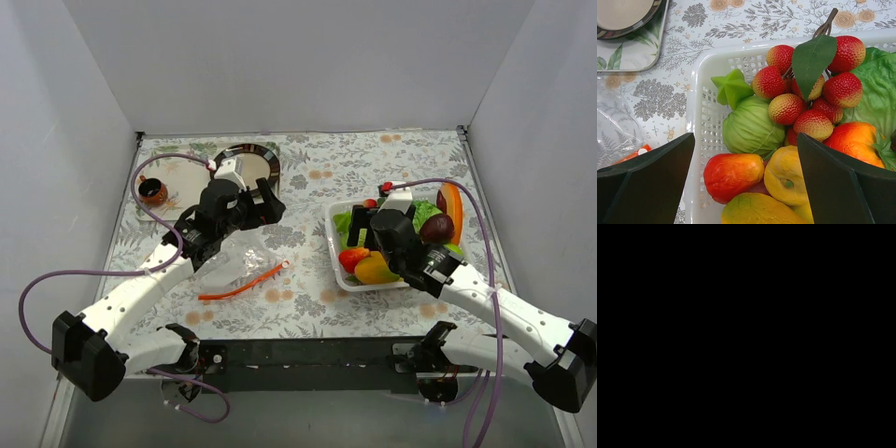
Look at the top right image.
I'd like to know which is nearer the camera: the yellow fruit at (786, 175) or the green star fruit at (733, 86).
(a) the yellow fruit (b) the green star fruit
a

Please work out how wide the red-orange fruit at (733, 175) is.
(a) 1.6 in (b) 2.8 in (c) 0.9 in (d) 5.1 in
b

Quick one: depth of the red-orange fruit at (733, 175)?
(a) 8.2 in (b) 4.0 in
a

What is the distance between the camera and the green cabbage at (751, 126)?
(a) 8.9 in (b) 2.7 in (c) 16.1 in (d) 4.9 in
a

